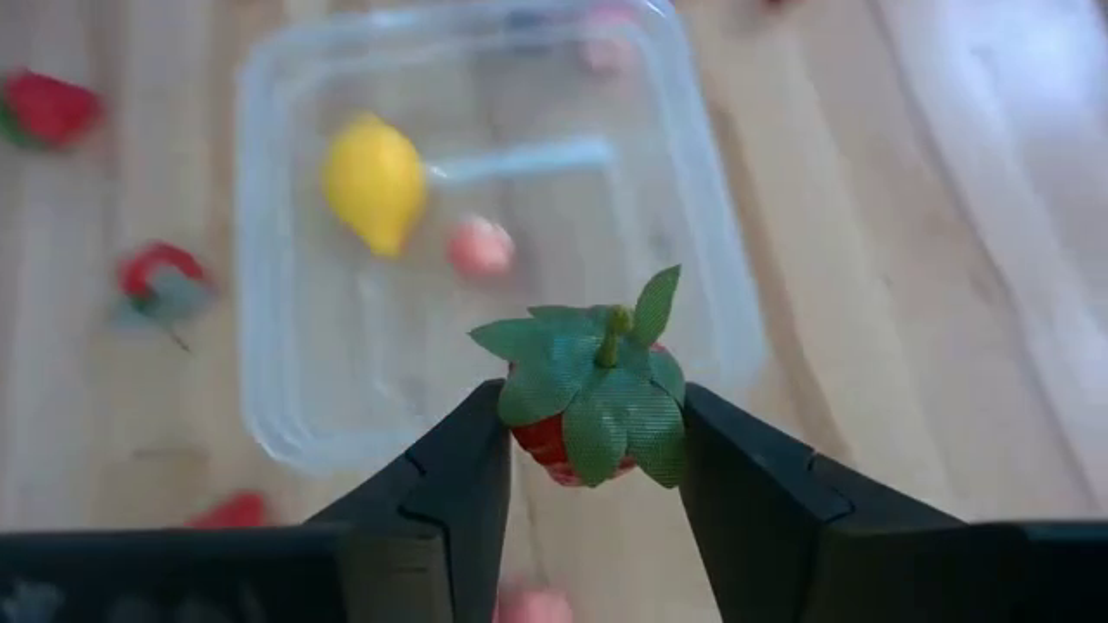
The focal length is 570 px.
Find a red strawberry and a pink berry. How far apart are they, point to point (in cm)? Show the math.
Red strawberry: pixel (52, 104), depth ~ 27.5 cm
Pink berry: pixel (482, 248), depth ~ 26.6 cm
Difference across the image ~ 22.5 cm
Depth difference = 27.5 - 26.6 = 0.9 cm
Distance = sqrt(difference across the image**2 + depth difference**2) = sqrt(22.5**2 + 0.9**2) = 22.5 cm
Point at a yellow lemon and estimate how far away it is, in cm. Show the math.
Pixel: (374, 184)
Edges: (334, 140), (416, 222)
Span in pixels = sqrt((416 - 334)**2 + (222 - 140)**2) = 116 px
Physical span ~ 4.9 cm
Distance from the camera = focal length * physical span / span in pixels = 570 * 4.9 / 116 = 24.1 cm
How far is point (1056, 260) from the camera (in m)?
0.263
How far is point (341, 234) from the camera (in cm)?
27.0
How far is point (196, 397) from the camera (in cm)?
24.9
